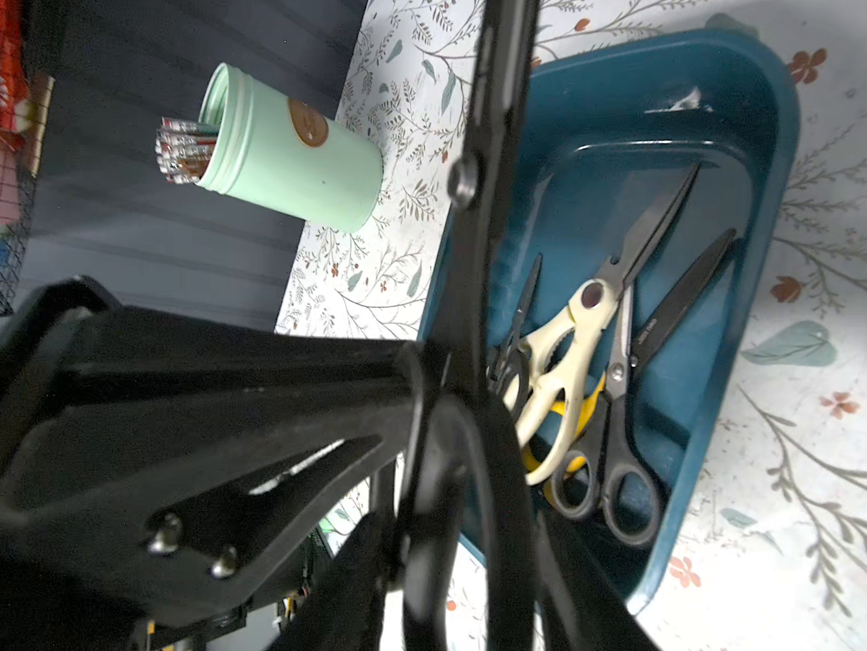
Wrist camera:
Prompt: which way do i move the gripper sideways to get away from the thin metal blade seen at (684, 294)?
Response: Left.

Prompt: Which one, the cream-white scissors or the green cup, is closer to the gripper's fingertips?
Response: The cream-white scissors.

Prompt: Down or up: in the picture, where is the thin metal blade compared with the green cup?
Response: Down.

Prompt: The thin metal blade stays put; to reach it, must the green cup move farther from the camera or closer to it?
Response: Closer.

